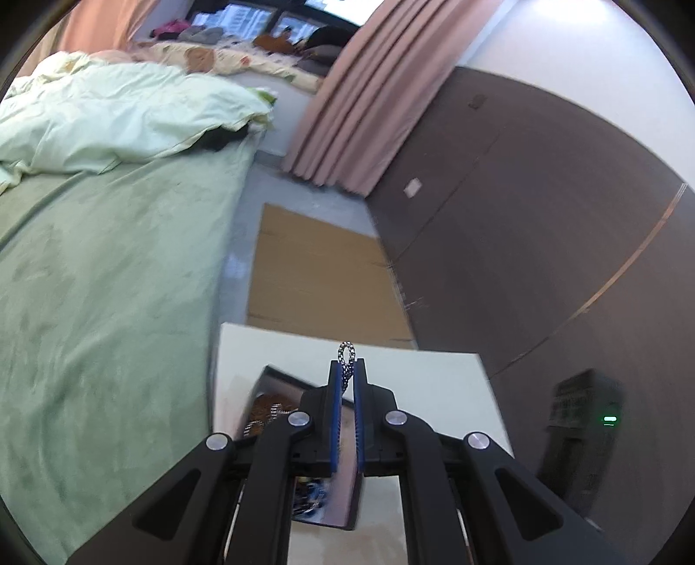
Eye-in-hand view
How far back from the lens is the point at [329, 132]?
Maybe 1300 millimetres.

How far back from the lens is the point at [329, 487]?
Maybe 204 millimetres.

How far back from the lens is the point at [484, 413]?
Maybe 384 millimetres.

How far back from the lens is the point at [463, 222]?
Maybe 1005 millimetres.

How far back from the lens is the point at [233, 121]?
Maybe 503 millimetres.

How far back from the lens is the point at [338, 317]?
Maybe 1013 millimetres.

